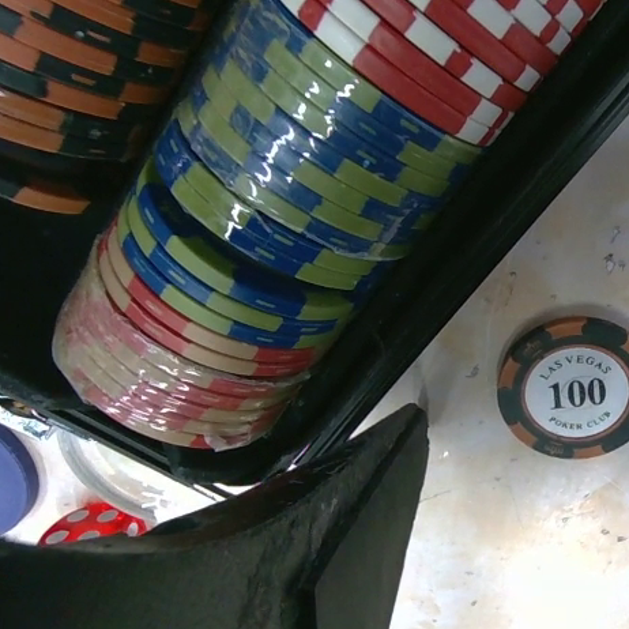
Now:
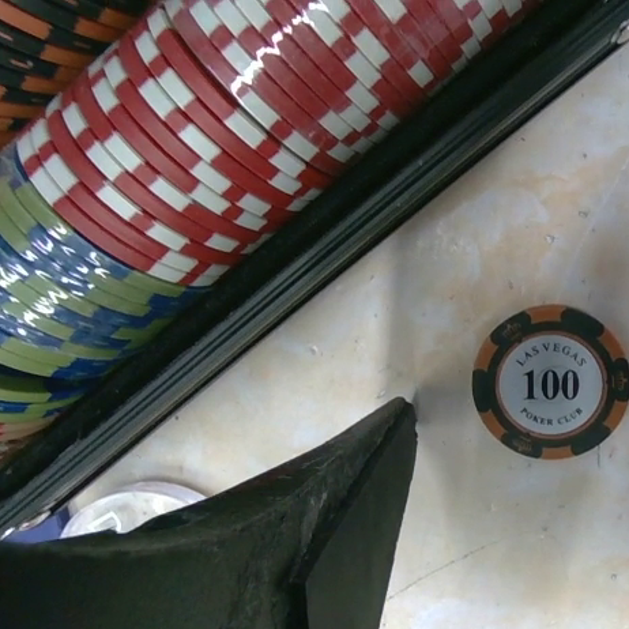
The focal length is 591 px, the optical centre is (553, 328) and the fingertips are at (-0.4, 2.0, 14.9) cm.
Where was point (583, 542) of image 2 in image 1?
[535, 490]
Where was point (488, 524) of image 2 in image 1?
[440, 475]
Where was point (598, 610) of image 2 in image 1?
[549, 547]
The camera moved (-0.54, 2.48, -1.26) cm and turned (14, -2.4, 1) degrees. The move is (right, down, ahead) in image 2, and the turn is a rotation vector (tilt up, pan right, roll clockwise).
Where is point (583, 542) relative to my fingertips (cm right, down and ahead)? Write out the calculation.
In image 1: (535, 490)
Lens distortion: small
Corrected for the turn = (535, 490) rotated by (-14, 2.4, -1) degrees = (564, 660)
Parallax in y = 660 - 542 = 118 px
Pixels from centre = 660 - 328 = 332 px
Depth = (focal length * move down - pixels from centre * move ahead) / parallax = (591 * 2.48 - 332 * (-1.26)) / 118 = (1465.68 - (-418.32)) / 118 = 1884 / 118 = 16.0 cm
Right of the camera = (x - centre x) * depth / focal length = (583 - 553) * 16.0 / 591 = 0.8 cm
Down from the camera = (y - centre y) * depth / focal length = (542 - 328) * 16.0 / 591 = 5.8 cm
Offset = (right, down, depth) - fingertips = (0.8, 5.8, 16.0) - (-0.4, 2.0, 14.9) = (1.2, 3.8, 1.1) cm
Would closing now pinch that exact spot? no
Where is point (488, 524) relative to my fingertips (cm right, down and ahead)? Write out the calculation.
In image 1: (440, 475)
Lens distortion: small
Corrected for the turn = (440, 475) rotated by (-14, 2.4, -1) degrees = (460, 642)
Parallax in y = 642 - 524 = 118 px
Pixels from centre = 642 - 328 = 314 px
Depth = (focal length * move down - pixels from centre * move ahead) / parallax = (591 * 2.48 - 314 * (-1.26)) / 118 = (1465.68 - (-395.64)) / 118 = 1861.32 / 118 = 15.8 cm
Right of the camera = (x - centre x) * depth / focal length = (488 - 553) * 15.8 / 591 = -1.7 cm
Down from the camera = (y - centre y) * depth / focal length = (524 - 328) * 15.8 / 591 = 5.2 cm
Offset = (right, down, depth) - fingertips = (-1.7, 5.2, 15.8) - (-0.4, 2.0, 14.9) = (-1.3, 3.2, 0.9) cm
Would closing now pinch that exact spot? no
